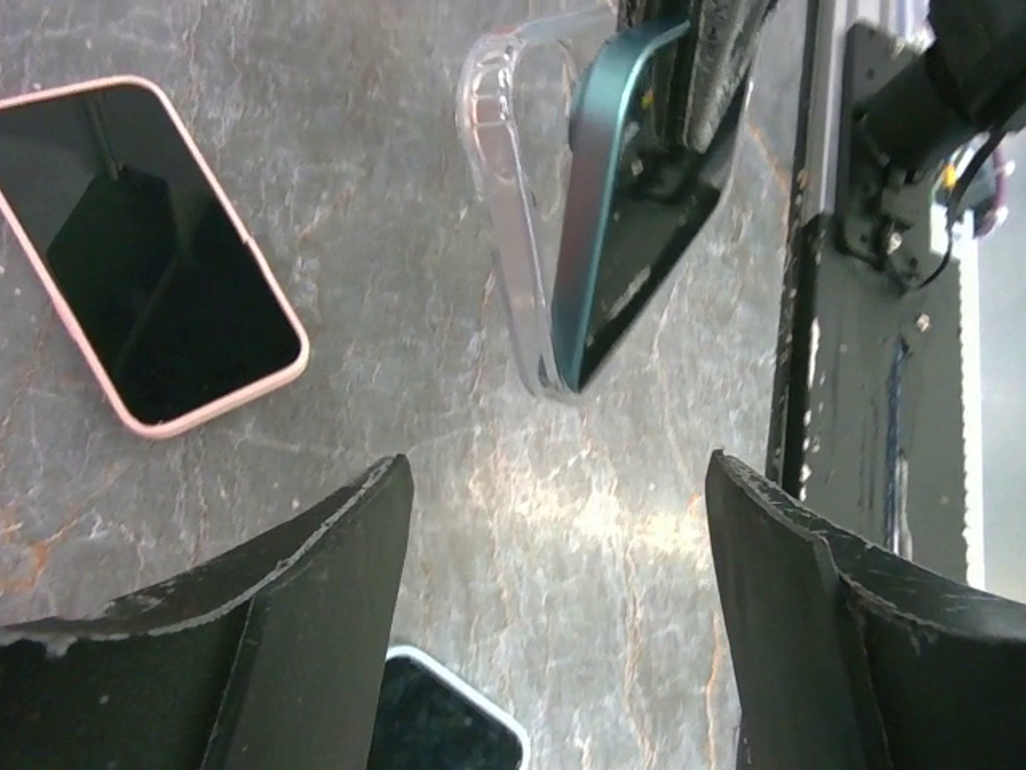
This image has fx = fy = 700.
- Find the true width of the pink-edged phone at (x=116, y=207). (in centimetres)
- About 7.7 cm.
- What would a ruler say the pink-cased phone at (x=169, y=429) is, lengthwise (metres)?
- About 0.155 m.
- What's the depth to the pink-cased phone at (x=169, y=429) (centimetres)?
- About 26.2 cm.
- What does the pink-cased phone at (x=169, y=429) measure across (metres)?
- About 0.077 m.
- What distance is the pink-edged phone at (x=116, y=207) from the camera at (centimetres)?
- About 28.0 cm.
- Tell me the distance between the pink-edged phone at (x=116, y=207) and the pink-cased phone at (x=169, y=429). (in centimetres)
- About 9.6 cm.
